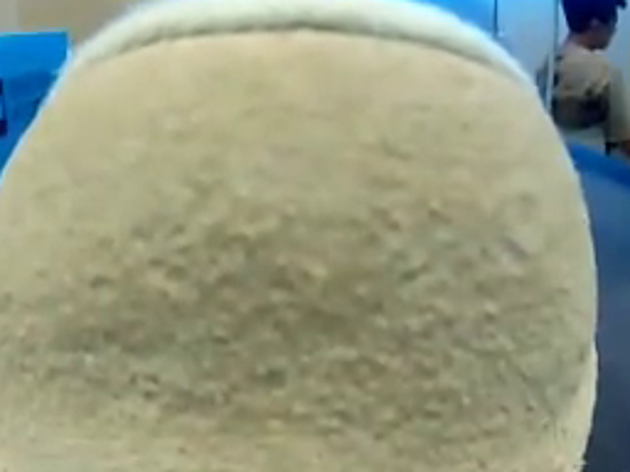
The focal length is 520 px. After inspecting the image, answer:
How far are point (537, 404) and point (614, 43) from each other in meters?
2.64

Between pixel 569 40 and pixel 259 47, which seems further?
pixel 569 40

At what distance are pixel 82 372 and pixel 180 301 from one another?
0.01 m

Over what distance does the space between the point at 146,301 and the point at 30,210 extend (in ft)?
0.05

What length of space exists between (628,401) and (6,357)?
200 mm

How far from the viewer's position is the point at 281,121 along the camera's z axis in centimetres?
4.1

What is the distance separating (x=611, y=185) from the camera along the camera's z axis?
425mm

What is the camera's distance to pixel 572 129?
1.75m

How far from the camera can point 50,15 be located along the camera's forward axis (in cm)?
223.2

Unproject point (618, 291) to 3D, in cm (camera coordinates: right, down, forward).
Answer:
(16.4, 2.8, 24.6)

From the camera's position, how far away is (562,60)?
169.4 centimetres

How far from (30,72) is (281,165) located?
57.2cm

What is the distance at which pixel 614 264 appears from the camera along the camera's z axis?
10.86 inches

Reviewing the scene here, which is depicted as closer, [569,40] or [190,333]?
[190,333]

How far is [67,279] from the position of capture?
4.3 centimetres

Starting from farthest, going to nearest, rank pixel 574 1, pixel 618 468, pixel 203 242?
pixel 574 1 → pixel 618 468 → pixel 203 242

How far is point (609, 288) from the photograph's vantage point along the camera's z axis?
0.25 metres

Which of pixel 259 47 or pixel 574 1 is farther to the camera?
pixel 574 1

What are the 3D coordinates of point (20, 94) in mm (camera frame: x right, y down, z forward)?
(-302, -150, 464)

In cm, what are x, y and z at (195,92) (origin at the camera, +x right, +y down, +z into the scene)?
(-1.0, -1.2, 4.1)

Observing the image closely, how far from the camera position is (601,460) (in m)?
0.14

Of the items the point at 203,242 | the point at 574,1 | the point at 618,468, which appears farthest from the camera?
the point at 574,1

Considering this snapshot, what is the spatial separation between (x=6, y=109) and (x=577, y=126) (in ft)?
6.06
